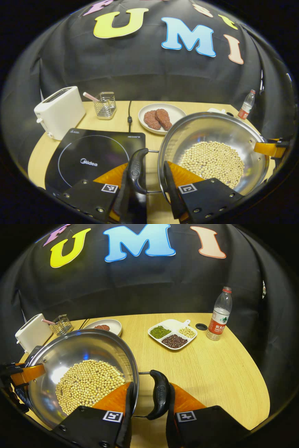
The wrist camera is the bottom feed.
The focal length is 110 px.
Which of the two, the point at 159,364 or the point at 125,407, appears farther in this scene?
the point at 159,364

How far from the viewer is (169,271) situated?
45.4cm

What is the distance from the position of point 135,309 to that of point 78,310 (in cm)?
38.1

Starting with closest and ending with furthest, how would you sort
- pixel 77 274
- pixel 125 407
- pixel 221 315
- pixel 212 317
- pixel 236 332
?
1. pixel 125 407
2. pixel 221 315
3. pixel 212 317
4. pixel 77 274
5. pixel 236 332

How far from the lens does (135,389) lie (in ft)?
0.385

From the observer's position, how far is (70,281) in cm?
44.7

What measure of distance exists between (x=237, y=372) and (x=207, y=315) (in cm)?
41.0

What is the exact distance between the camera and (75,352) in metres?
0.226

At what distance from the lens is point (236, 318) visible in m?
0.541

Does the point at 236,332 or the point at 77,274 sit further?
the point at 236,332

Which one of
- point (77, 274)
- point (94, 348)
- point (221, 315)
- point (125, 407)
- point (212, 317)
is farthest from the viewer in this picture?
point (77, 274)

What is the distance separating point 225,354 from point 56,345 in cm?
50.9

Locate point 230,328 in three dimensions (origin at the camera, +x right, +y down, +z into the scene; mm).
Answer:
(540, -60, 592)

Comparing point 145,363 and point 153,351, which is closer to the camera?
point 145,363

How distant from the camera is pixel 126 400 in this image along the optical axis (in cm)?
8.9

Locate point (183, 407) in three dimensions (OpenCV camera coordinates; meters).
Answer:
(0.030, 0.070, 0.074)

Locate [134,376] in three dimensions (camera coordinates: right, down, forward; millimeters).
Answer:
(-19, 59, 132)

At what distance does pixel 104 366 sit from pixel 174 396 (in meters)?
0.170

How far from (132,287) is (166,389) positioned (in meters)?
0.548

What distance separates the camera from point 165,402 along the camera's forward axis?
87 millimetres

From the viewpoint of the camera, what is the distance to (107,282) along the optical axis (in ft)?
1.598

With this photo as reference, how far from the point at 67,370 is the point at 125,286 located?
50.1cm

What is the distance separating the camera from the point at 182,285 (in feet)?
1.622
